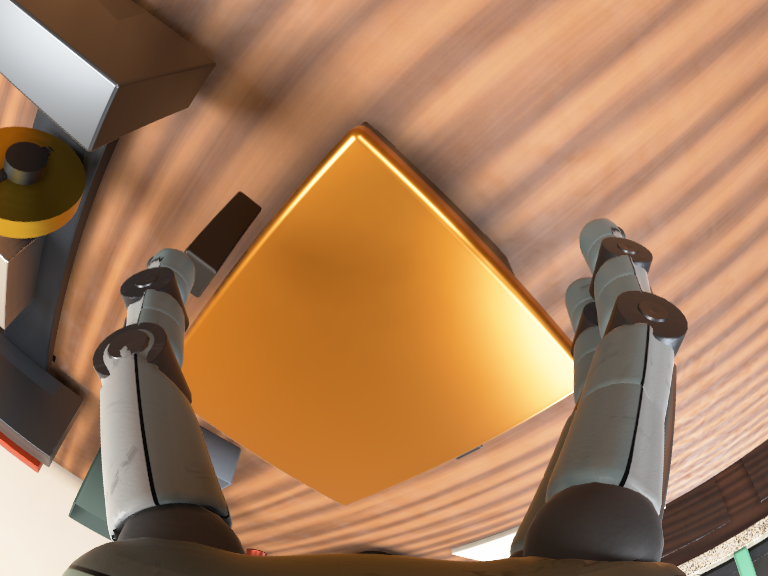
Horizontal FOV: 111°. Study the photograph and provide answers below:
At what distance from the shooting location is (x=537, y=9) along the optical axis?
0.680 ft

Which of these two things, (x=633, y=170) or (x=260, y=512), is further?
(x=260, y=512)

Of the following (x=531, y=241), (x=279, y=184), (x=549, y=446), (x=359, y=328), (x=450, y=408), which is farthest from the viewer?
(x=549, y=446)

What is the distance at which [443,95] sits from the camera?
0.815 ft

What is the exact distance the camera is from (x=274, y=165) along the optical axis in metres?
0.281

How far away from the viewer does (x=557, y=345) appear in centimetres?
18.3

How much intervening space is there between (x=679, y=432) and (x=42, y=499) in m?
1.327

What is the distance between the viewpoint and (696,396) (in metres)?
0.432

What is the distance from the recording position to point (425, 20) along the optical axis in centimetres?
21.9

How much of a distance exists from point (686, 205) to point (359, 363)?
31.8 cm

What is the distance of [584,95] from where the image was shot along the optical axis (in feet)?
0.784

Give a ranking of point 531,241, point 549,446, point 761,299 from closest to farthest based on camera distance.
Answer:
1. point 531,241
2. point 761,299
3. point 549,446

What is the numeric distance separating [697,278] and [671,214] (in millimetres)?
96

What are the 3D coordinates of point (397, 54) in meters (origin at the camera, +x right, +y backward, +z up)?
(0.009, -0.233, 0.157)

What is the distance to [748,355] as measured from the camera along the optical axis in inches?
15.23

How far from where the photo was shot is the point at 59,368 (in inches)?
17.54

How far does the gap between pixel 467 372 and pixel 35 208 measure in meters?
0.298

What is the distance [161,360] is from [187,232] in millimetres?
276

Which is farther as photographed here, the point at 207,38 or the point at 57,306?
the point at 57,306

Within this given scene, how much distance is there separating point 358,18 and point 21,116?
0.336 metres

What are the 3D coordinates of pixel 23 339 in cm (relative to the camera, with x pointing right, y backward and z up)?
(-50.7, -38.8, -7.2)

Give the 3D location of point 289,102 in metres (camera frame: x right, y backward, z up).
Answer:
(-0.067, -0.254, 0.132)

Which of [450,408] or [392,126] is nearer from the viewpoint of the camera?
[450,408]
